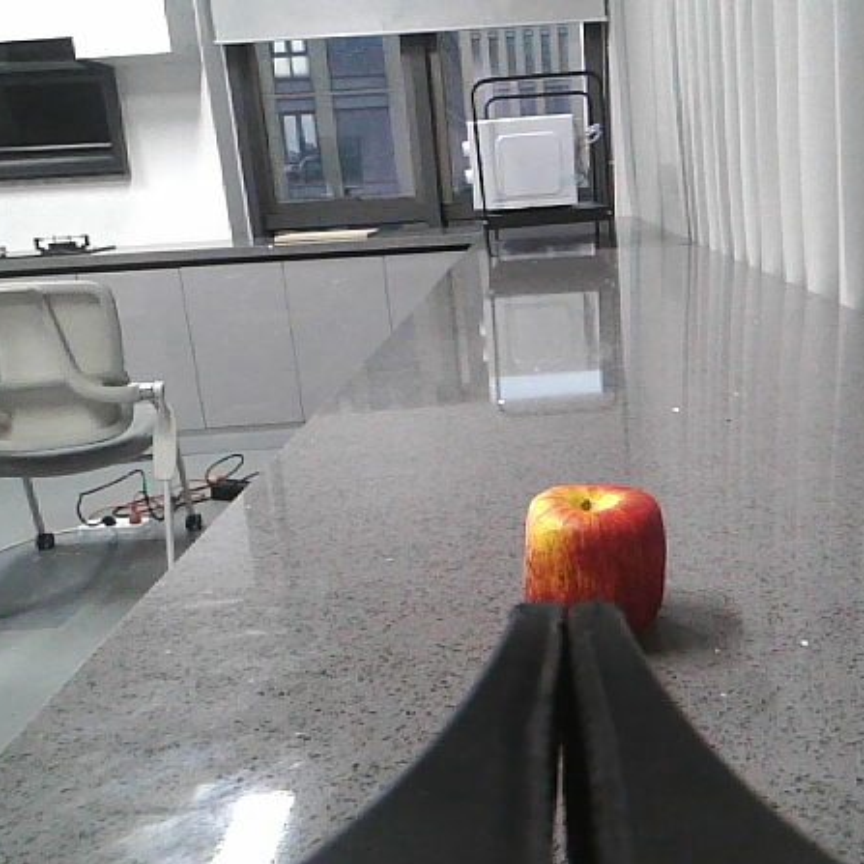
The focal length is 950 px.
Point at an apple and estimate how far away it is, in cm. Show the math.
Position in the image: (596, 542)
Opposite edges: (524, 551), (663, 559)
Span in pixels = √((663 − 524)² + (559 − 551)²) = 139 px
True span ≈ 6.2 cm
Depth = focal length × true span ÷ span in pixels = 950 × 6.2 ÷ 139 = 42.4 cm
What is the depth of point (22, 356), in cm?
250.0
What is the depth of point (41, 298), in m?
2.458
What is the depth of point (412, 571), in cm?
53.4
